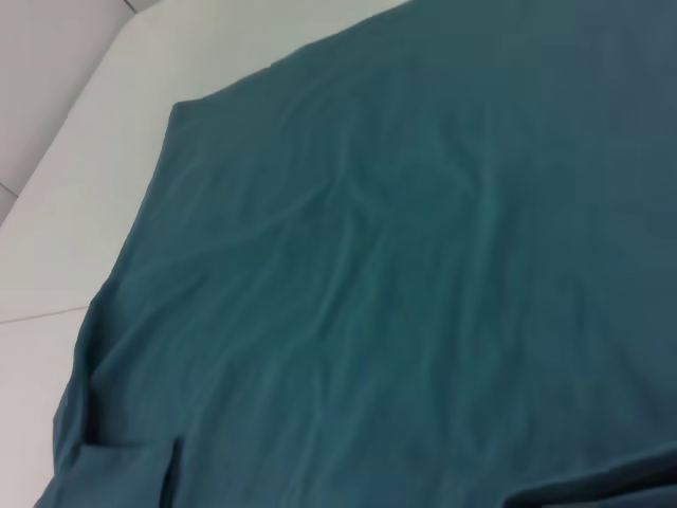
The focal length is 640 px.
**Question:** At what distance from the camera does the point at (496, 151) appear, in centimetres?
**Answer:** Estimated at 40.7 cm.

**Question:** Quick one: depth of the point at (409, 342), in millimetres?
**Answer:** About 357 mm.

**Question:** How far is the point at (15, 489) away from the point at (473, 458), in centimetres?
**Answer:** Somewhere around 36.8 cm.

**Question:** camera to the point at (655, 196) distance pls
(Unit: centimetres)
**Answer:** Roughly 32.5 cm.

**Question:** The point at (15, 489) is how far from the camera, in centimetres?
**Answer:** The point at (15, 489) sits about 48.4 cm away.

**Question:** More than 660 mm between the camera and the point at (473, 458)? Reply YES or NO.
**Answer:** NO

